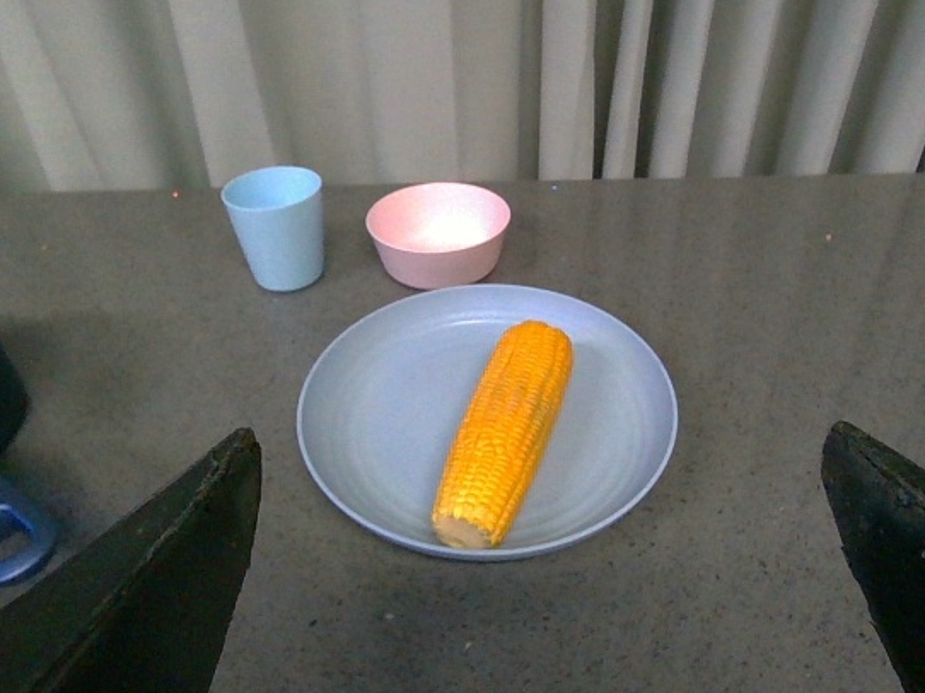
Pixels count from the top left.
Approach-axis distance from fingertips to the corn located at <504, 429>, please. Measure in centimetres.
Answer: 19.5 cm
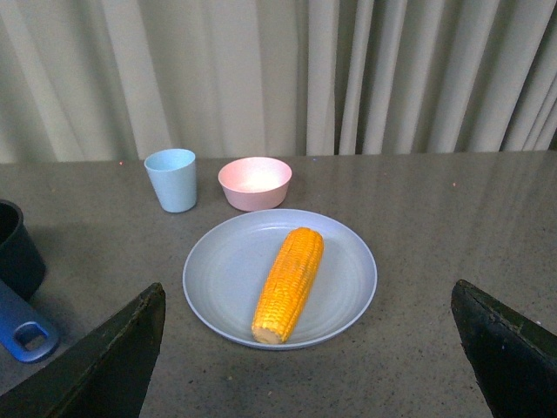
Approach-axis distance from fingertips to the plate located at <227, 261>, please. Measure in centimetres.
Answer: 27.4 cm
